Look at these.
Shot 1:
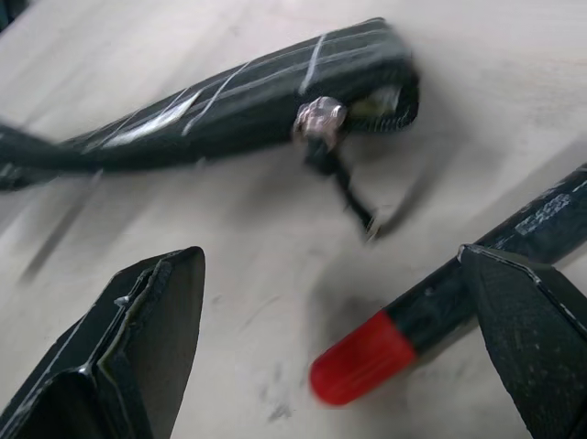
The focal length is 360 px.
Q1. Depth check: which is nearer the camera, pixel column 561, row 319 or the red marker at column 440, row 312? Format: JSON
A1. {"answer": "pixel column 561, row 319"}

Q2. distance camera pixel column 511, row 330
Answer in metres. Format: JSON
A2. {"answer_m": 0.075}

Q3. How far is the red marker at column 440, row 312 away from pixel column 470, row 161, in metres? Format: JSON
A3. {"answer_m": 0.058}

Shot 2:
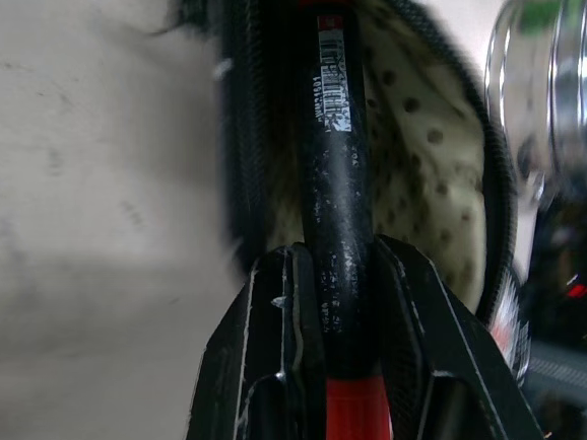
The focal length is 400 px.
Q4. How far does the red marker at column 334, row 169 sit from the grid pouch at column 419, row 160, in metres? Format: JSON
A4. {"answer_m": 0.029}

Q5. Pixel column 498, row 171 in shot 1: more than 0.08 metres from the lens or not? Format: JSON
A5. {"answer": true}

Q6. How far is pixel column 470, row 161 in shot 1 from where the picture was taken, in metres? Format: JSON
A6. {"answer_m": 0.129}

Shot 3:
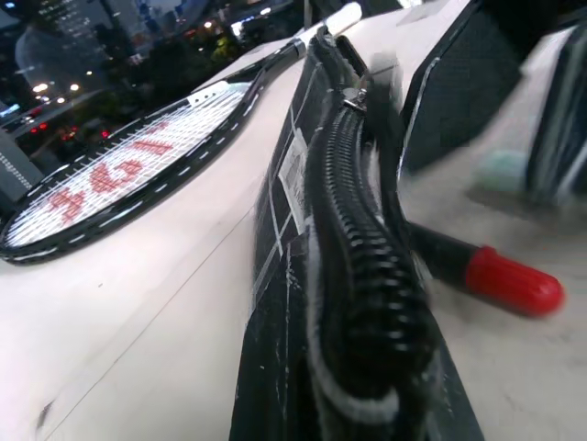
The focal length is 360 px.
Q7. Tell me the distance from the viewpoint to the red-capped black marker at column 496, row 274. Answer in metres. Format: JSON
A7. {"answer_m": 0.141}

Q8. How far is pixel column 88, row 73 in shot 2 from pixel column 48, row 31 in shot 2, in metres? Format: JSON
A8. {"answer_m": 0.016}

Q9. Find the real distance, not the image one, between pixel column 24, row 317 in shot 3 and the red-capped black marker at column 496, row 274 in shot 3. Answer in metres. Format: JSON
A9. {"answer_m": 0.310}

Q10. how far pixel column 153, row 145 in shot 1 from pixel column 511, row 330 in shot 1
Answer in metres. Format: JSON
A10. {"answer_m": 0.135}

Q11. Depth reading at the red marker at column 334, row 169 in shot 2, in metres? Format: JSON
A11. {"answer_m": 0.096}

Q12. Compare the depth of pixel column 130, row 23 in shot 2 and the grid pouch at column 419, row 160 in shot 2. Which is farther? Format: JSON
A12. {"answer": "pixel column 130, row 23 in shot 2"}

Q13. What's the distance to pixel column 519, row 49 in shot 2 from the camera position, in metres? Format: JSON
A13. {"answer_m": 0.346}

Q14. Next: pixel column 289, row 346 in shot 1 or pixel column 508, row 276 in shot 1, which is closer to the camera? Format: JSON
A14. {"answer": "pixel column 508, row 276 in shot 1"}

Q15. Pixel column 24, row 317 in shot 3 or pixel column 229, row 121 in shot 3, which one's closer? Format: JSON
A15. {"answer": "pixel column 24, row 317 in shot 3"}

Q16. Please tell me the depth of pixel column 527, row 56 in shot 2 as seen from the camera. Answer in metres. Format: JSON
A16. {"answer_m": 0.342}

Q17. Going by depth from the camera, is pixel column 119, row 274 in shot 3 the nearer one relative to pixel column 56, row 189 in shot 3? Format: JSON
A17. {"answer": true}

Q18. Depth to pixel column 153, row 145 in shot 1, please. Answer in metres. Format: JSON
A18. {"answer_m": 0.146}

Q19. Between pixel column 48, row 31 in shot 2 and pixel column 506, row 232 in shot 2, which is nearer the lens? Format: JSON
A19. {"answer": "pixel column 506, row 232 in shot 2"}

